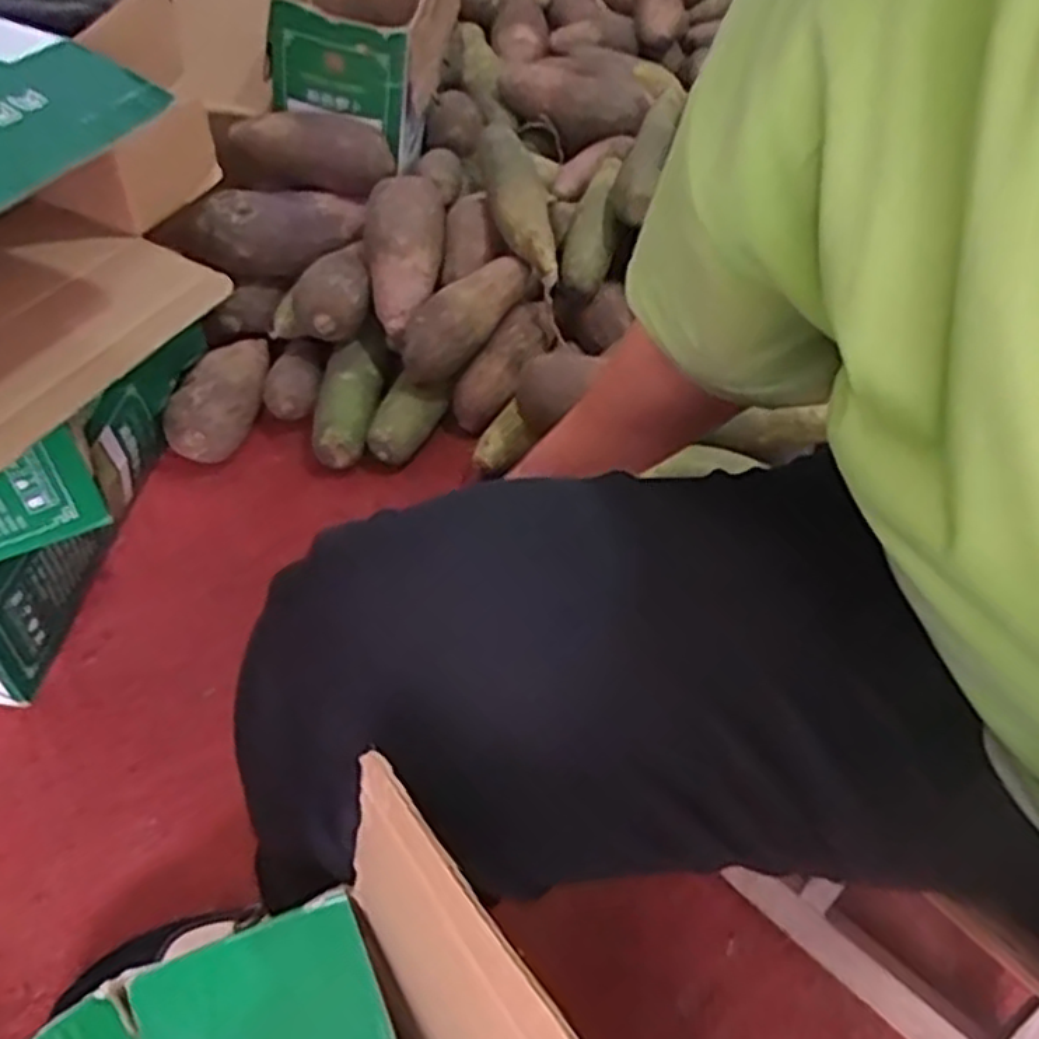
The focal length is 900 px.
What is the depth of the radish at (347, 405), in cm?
86.5
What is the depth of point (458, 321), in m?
0.83
